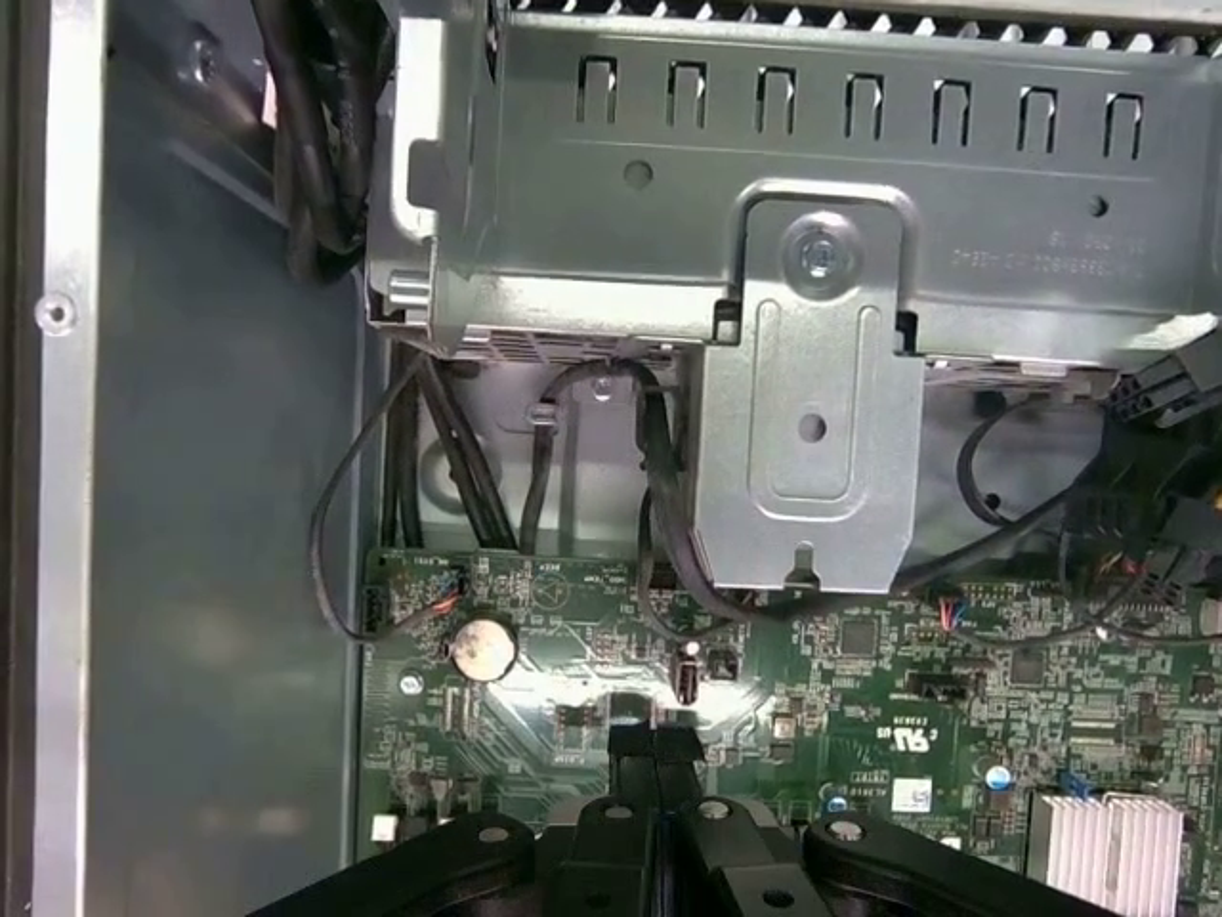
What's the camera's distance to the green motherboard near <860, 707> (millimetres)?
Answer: Around 254 millimetres
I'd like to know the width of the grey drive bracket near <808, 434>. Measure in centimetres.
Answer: Around 4.9 centimetres
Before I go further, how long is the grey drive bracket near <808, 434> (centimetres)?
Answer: Around 8.1 centimetres
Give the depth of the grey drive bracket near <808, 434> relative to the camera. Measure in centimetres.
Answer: Around 16.5 centimetres
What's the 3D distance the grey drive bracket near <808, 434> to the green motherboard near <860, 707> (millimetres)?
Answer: Around 132 millimetres
